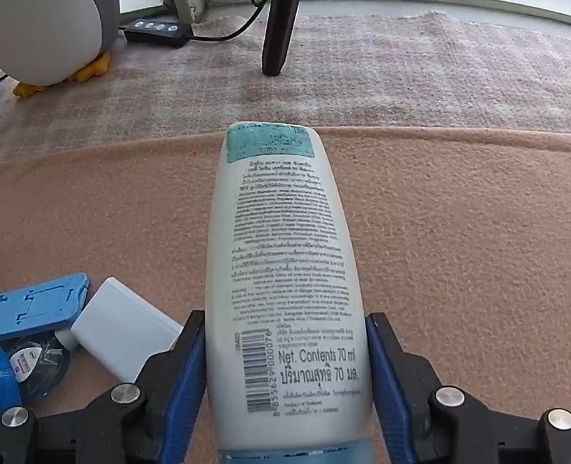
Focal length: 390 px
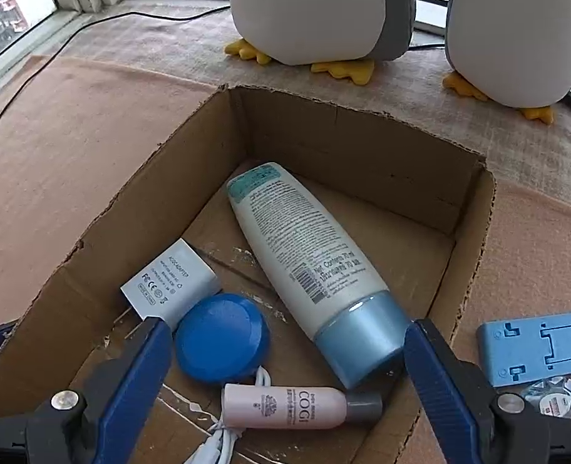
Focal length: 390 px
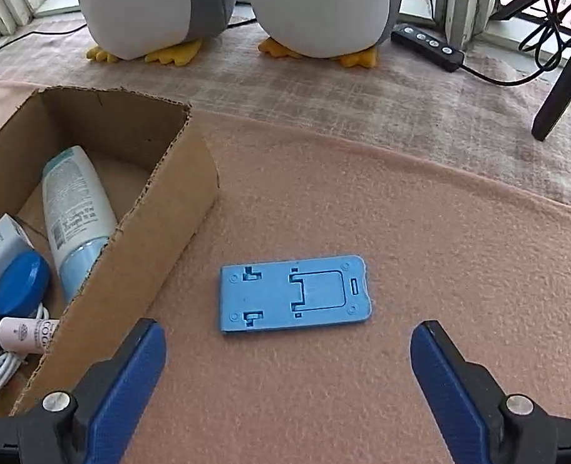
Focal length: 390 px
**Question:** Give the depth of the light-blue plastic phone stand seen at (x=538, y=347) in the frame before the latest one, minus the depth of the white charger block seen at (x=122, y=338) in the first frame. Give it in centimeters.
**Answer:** 2.7

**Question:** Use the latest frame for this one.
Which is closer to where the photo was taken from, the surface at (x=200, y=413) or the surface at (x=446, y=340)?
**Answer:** surface at (x=446, y=340)

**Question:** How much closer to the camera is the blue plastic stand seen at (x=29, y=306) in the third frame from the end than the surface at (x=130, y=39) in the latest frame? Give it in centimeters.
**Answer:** 15.4

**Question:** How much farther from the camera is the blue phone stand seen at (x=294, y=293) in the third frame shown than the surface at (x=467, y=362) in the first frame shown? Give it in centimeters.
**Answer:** 4.6

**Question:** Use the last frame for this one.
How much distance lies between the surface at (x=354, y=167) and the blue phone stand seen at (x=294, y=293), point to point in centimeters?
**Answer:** 9.2

